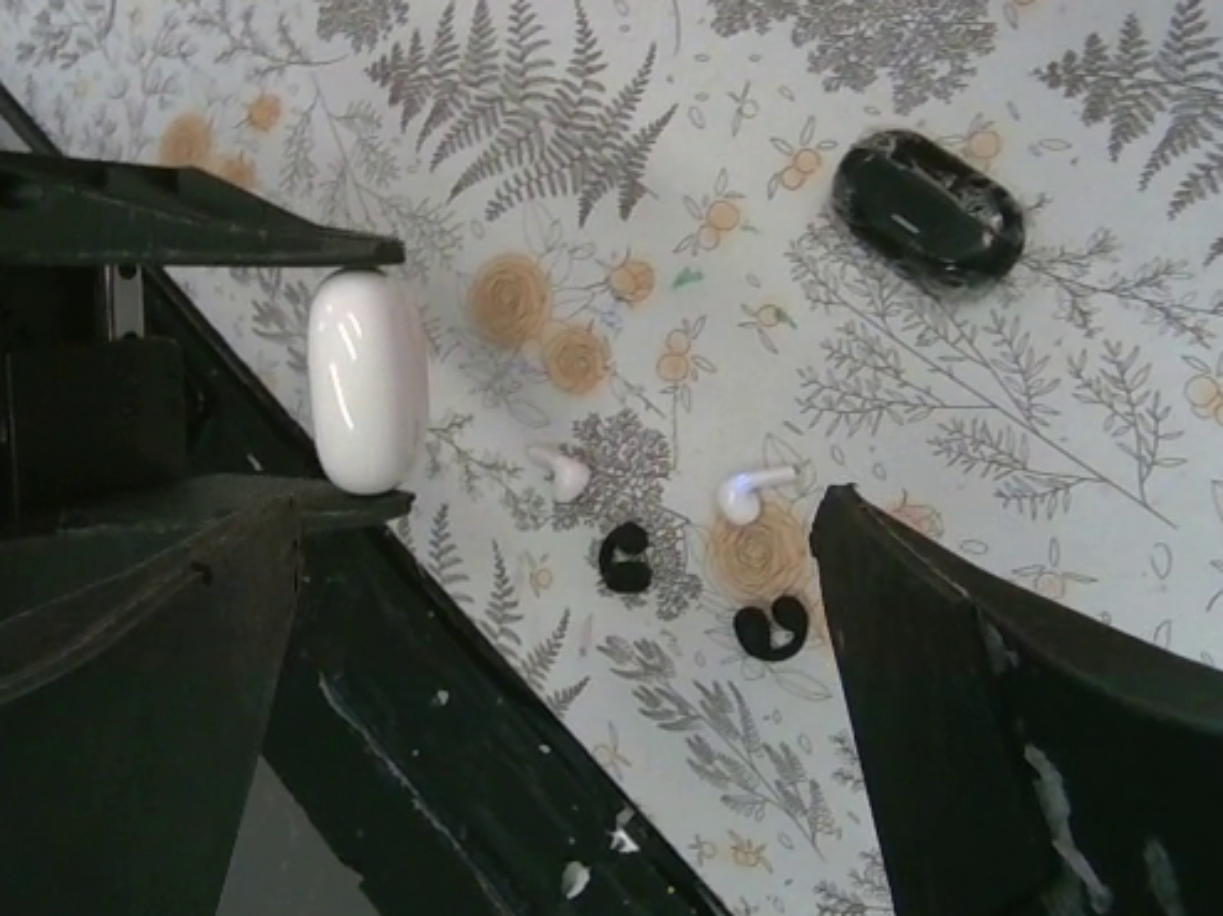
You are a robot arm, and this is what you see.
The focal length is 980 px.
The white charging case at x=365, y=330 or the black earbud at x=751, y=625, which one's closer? white charging case
